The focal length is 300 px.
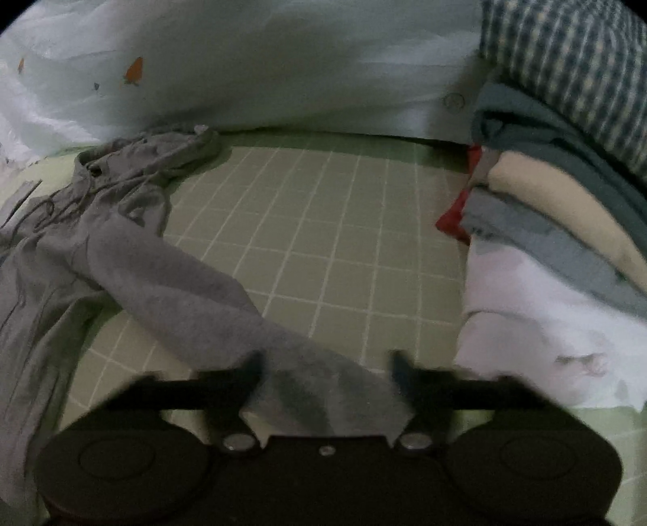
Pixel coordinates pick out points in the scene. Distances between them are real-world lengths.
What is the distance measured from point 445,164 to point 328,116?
0.554 feet

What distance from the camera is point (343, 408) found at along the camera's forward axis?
15.4cm

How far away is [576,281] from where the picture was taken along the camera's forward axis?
0.146m

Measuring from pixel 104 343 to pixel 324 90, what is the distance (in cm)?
35.8

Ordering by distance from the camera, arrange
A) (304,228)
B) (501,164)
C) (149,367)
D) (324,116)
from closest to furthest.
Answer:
(501,164), (149,367), (304,228), (324,116)

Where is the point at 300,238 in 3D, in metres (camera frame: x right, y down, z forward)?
(-0.026, -0.042, 0.273)

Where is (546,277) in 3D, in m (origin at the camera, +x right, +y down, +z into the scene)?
(0.142, -0.005, 0.158)

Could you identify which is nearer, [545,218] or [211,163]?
[545,218]

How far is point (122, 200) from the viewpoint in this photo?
302 millimetres

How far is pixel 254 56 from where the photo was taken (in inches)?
10.36

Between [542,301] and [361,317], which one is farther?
[361,317]

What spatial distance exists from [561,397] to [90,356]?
0.363m

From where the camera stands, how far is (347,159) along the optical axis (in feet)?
1.186

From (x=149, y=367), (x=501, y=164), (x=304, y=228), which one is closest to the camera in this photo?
(x=501, y=164)

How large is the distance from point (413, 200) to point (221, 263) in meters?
0.208

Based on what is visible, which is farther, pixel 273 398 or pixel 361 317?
pixel 361 317

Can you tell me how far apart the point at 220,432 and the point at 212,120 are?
426 millimetres

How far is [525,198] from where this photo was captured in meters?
0.140

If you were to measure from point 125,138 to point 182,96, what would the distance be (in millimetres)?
162

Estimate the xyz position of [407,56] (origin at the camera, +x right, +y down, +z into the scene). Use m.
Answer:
(0.086, -0.250, 0.252)

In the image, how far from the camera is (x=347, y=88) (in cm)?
30.5

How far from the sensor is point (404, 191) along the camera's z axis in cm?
31.9

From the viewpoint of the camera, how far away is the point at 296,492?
43mm
